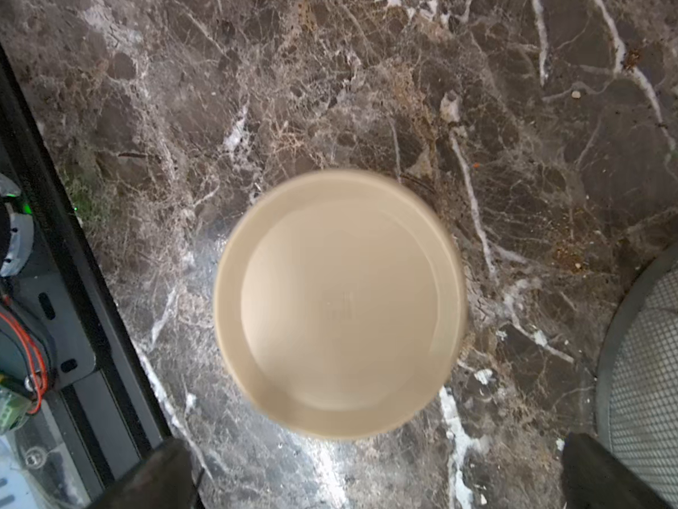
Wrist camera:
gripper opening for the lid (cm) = 7.9
